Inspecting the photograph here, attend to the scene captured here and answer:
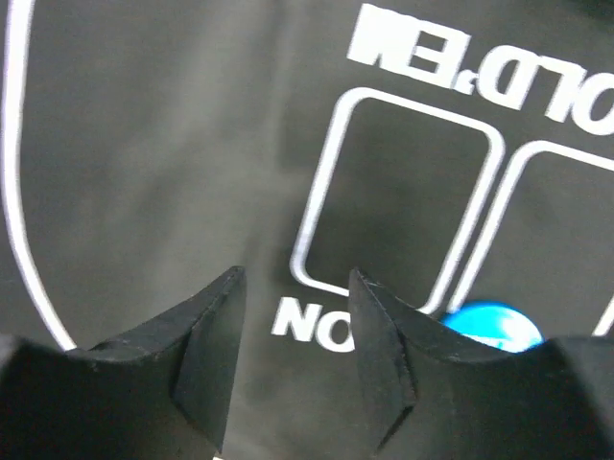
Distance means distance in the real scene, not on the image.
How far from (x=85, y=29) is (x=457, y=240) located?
0.631 feet

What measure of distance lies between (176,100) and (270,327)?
11.8cm

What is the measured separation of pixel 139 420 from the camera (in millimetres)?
60

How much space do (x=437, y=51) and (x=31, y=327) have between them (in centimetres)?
25.1

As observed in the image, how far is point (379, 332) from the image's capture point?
10.2cm

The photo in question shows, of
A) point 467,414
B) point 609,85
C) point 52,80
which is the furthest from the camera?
point 52,80

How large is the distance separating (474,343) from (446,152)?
0.107 metres

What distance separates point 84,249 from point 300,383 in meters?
0.133

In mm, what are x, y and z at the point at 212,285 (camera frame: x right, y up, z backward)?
(-30, -18, -121)

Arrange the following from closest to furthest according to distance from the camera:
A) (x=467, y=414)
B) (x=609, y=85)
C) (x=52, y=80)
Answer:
1. (x=467, y=414)
2. (x=609, y=85)
3. (x=52, y=80)

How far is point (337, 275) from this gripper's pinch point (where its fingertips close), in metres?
0.039

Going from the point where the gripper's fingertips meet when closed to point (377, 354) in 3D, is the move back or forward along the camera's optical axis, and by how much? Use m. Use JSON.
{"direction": "back", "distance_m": 0.045}

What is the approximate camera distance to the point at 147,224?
187 millimetres

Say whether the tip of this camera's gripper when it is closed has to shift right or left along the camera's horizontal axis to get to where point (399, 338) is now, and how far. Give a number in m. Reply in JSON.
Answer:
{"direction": "right", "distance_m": 0.024}

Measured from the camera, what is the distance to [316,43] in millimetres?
158

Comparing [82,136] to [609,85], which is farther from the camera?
[82,136]

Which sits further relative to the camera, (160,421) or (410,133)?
(410,133)

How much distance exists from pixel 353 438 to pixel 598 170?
177mm

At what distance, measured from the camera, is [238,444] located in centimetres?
21.5

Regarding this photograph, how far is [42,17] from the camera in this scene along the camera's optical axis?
0.548 feet

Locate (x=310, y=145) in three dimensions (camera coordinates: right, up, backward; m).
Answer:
(0.002, 0.037, -0.169)

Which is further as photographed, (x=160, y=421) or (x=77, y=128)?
(x=77, y=128)

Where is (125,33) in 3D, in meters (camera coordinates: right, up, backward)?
(-0.079, 0.087, -0.165)

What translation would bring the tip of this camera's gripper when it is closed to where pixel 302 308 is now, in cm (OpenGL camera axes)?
(0.2, -2.1, -4.0)

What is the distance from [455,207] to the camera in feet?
0.555

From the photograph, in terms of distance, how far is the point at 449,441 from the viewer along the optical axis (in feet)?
0.204

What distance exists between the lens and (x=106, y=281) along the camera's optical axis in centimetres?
19.7
